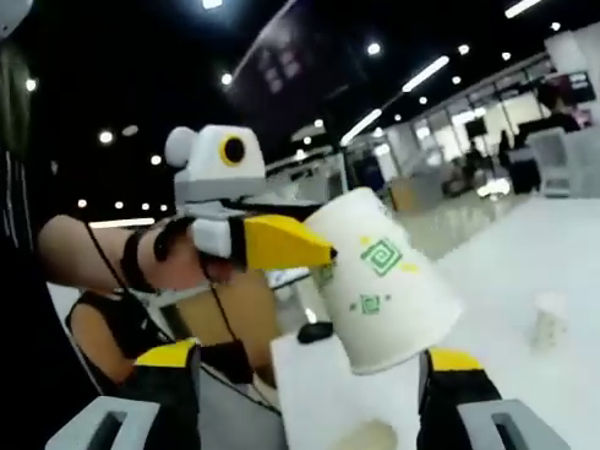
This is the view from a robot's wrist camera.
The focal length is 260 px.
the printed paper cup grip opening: 6 cm
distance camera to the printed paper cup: 11 cm
